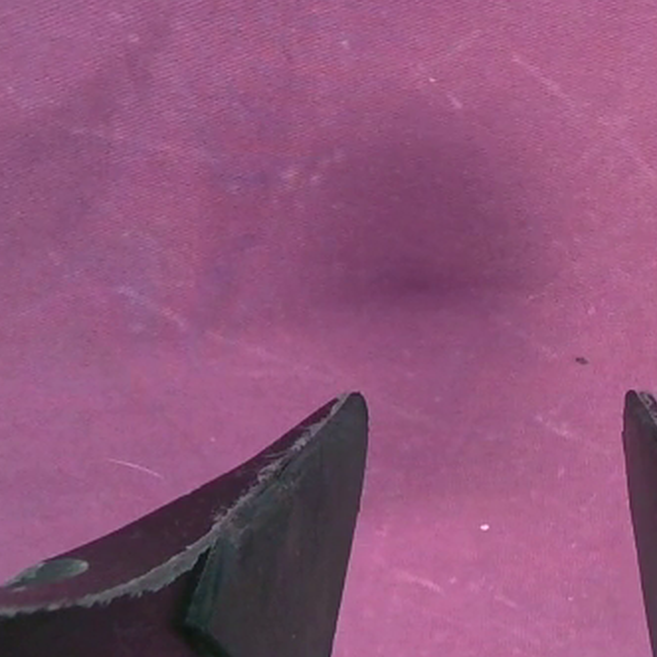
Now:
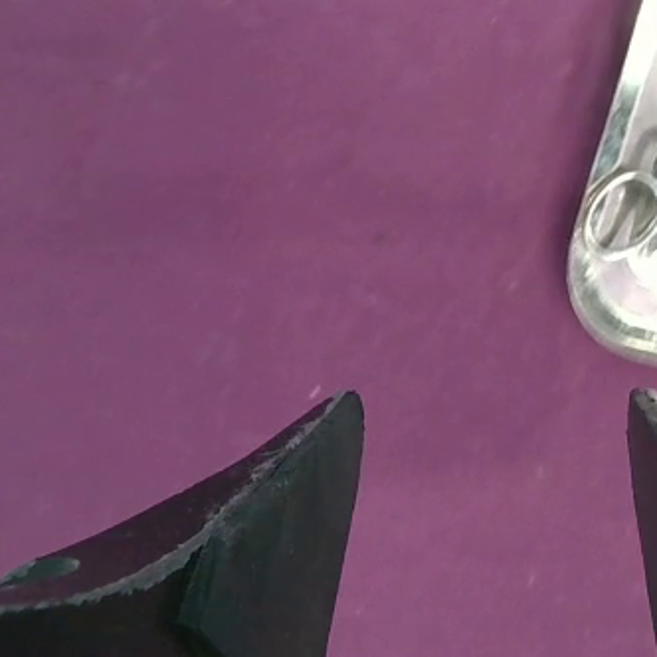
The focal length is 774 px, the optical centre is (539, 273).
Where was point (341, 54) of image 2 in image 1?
[563, 147]
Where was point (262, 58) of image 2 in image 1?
[465, 150]
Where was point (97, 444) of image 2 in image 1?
hidden
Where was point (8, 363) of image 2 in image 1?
[135, 497]
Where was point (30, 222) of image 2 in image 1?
[166, 343]
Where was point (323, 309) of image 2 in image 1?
[505, 439]
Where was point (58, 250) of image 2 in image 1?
[198, 374]
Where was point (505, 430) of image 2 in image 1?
out of view
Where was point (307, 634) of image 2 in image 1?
on the gripper
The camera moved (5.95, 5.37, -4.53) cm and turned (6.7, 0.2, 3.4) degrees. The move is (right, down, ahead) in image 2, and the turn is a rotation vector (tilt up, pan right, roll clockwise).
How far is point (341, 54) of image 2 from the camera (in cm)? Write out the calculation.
In image 1: (563, 147)
Lens distortion: small
Without the rotation = (563, 147) rotated by (-6.7, -0.2, -3.4) degrees = (555, 237)
Shift in x = 555 − 341 = 214 px
Pixels from centre = 555 − 539 = 16 px
Depth = (focal length × move right − pixels from centre × move ahead) / shift = (774 × 5.95 − 16 × (-4.53)) / 214 = (4605.3 − (-72.48)) / 214 = 4677.78 / 214 = 21.9 cm
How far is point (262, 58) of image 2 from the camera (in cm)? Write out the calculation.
In image 1: (465, 150)
Lens distortion: small
Without the rotation = (465, 150) rotated by (-6.7, -0.2, -3.4) degrees = (459, 246)
Shift in x = 459 − 262 = 197 px
Pixels from centre = 459 − 539 = -80 px
Depth = (focal length × move right − pixels from centre × move ahead) / shift = (774 × 5.95 − (-80) × (-4.53)) / 197 = (4605.3 − 362.4) / 197 = 4242.9 / 197 = 21.5 cm
